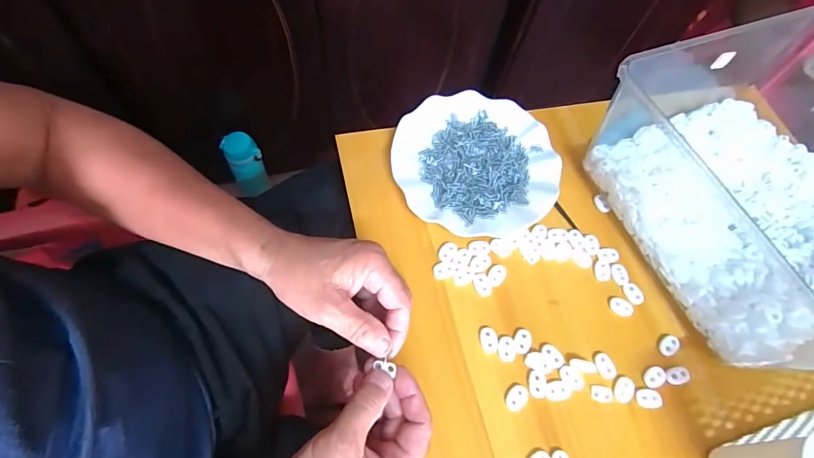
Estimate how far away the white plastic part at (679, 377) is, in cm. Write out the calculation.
Edges: (665, 376), (690, 376)
True size: about 2.3 cm
Apparent size = 690 - 665 = 25 px
Focal length: about 420 px
Depth = focal length * true size / apparent size = 420 * 2.3 / 25 = 38.6 cm
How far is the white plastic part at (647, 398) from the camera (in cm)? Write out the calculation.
Edges: (635, 398), (662, 398)
True size: about 2.5 cm
Apparent size = 662 - 635 = 27 px
Depth = focal length * true size / apparent size = 420 * 2.5 / 27 = 38.9 cm
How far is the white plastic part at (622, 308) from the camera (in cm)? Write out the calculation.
Edges: (608, 299), (633, 313)
True size: about 2.8 cm
Apparent size = sqrt((633 - 608)^2 + (313 - 299)^2) = 29 px
Depth = focal length * true size / apparent size = 420 * 2.8 / 29 = 40.6 cm
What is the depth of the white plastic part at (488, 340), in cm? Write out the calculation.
Edges: (488, 326), (488, 353)
True size: about 2.5 cm
Apparent size = 353 - 326 = 27 px
Depth = focal length * true size / apparent size = 420 * 2.5 / 27 = 38.9 cm
